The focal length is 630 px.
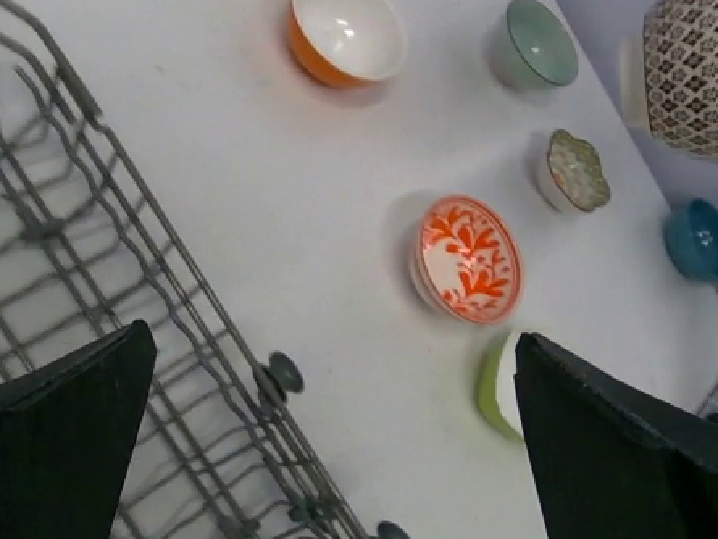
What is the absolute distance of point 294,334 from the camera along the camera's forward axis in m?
0.486

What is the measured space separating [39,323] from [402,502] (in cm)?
29.5

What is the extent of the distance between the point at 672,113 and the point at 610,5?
0.587 meters

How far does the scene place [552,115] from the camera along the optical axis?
77.2 cm

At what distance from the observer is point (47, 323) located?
0.392m

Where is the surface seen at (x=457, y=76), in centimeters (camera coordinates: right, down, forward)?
(10.8, -21.1, 69.2)

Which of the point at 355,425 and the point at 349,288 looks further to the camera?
the point at 349,288

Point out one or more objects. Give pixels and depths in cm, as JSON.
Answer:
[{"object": "small blue bowl", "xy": [697, 238], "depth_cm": 84.0}]

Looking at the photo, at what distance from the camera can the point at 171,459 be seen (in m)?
0.406

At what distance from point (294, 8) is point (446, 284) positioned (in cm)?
27.1

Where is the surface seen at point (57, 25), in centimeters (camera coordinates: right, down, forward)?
(-22.0, -17.8, 45.5)

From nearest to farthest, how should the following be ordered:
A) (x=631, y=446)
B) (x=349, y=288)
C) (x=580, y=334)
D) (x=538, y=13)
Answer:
(x=631, y=446), (x=349, y=288), (x=580, y=334), (x=538, y=13)

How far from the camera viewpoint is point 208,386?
1.434ft

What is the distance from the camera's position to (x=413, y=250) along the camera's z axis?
521mm

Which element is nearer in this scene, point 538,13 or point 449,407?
point 449,407

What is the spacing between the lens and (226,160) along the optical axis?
50.0 centimetres

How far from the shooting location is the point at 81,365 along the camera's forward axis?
0.115m

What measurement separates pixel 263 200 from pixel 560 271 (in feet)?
1.151
